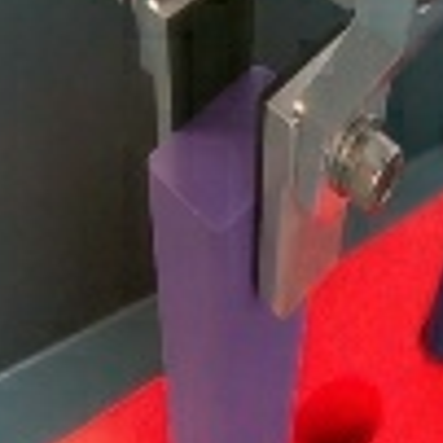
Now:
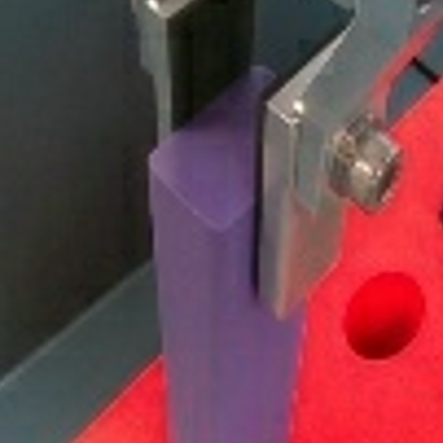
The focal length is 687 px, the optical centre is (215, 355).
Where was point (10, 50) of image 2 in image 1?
[20, 85]
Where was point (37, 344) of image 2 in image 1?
[28, 353]
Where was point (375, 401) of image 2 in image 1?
out of view
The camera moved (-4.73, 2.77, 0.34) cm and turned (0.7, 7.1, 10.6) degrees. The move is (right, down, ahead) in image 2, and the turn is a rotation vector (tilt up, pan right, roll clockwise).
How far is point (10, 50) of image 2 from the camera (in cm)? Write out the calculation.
Match in image 1: (20, 85)
Lens distortion: small, but non-square pixels can throw off triangulation
Depth ≈ 26.1 cm
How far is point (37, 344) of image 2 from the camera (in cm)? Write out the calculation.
Match in image 1: (28, 353)
Lens distortion: small
With the camera's turn undone = (28, 353) rotated by (-0.7, -7.1, -10.6) degrees = (-63, 405)
Shift in x = -63 - 37 = -100 px
Pixels from centre = -63 - 215 = -278 px
Depth = (focal length * move right - pixels from centre * move ahead) / shift = (687 * (-4.73) - (-278) * 0.34) / (-100) = (-3249.51 - (-94.52)) / (-100) = -3154.99 / (-100) = 31.5 cm
